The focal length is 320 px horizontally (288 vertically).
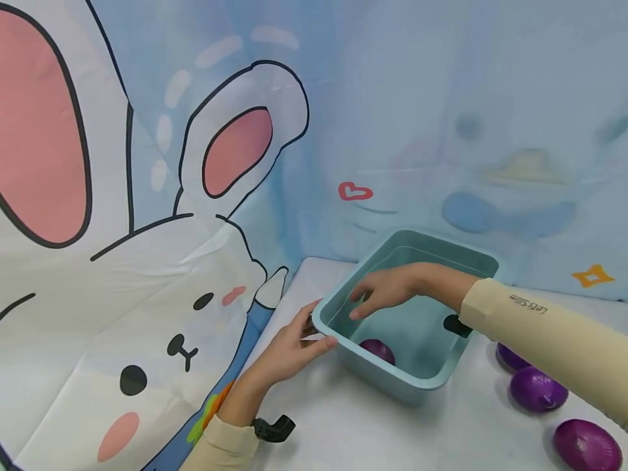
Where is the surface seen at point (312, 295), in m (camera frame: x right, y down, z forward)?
(-0.004, 0.172, 0.829)

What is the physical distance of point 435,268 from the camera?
1.372ft

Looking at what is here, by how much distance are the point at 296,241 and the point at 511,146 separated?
512mm

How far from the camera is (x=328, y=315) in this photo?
57.1 centimetres

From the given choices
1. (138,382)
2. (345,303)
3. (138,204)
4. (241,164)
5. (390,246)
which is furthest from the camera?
(390,246)

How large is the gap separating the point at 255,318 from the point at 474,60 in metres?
0.634

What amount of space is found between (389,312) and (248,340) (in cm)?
31.8

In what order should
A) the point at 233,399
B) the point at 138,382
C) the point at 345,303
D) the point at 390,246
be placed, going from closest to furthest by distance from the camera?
the point at 138,382
the point at 233,399
the point at 345,303
the point at 390,246

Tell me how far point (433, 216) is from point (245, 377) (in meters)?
0.473

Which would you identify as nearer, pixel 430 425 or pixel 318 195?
pixel 430 425

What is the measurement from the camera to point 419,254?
675 millimetres

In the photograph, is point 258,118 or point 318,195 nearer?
point 258,118

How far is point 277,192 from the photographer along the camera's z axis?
2.174 feet

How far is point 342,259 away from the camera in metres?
0.921

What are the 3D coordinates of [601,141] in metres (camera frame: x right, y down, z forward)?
(0.396, -0.144, 0.432)

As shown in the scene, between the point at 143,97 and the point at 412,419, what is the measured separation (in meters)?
0.663

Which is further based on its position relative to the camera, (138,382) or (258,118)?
(258,118)

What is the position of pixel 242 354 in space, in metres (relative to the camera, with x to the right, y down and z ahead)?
(-0.144, 0.268, 0.654)

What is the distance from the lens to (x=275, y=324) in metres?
0.745

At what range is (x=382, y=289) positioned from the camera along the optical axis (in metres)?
0.457

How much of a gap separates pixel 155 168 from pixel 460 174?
47.9 centimetres

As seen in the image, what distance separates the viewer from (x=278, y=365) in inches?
18.72

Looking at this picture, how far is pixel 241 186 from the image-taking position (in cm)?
54.3
